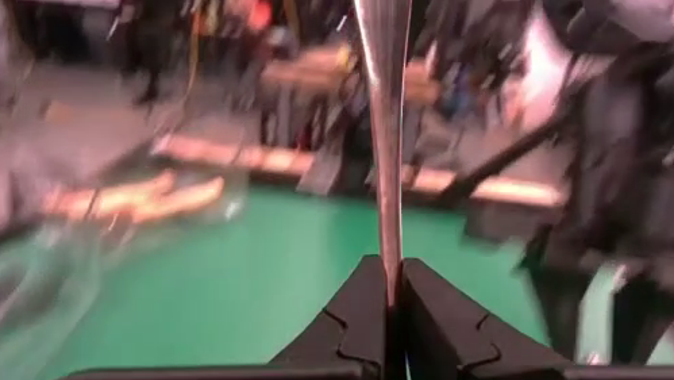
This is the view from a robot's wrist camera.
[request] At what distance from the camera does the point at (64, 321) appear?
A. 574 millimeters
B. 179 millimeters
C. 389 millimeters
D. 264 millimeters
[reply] C
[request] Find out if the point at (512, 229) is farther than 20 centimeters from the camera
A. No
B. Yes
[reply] B
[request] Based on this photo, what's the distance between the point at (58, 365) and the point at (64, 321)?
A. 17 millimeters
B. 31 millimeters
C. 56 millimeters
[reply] C
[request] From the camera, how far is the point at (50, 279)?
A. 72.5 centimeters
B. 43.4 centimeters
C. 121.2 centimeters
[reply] B
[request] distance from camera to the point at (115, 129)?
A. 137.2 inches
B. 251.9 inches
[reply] A
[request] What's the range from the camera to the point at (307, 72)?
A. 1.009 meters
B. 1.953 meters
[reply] B
